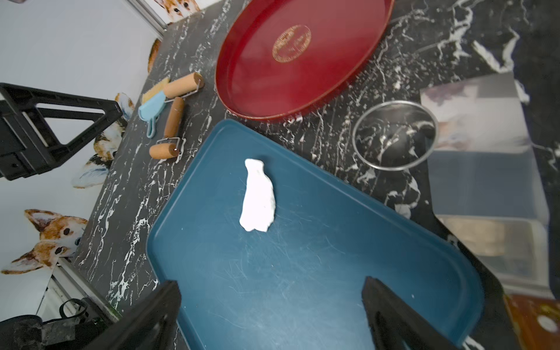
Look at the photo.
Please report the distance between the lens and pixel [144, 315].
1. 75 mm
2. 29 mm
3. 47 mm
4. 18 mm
1
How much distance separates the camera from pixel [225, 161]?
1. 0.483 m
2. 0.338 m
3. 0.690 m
2
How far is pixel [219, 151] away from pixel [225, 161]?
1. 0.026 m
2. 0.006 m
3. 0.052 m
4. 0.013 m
1
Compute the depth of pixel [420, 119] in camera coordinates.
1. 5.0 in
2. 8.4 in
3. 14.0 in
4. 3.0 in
2
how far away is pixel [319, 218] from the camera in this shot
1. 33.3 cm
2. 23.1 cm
2
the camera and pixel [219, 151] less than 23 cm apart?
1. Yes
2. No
2
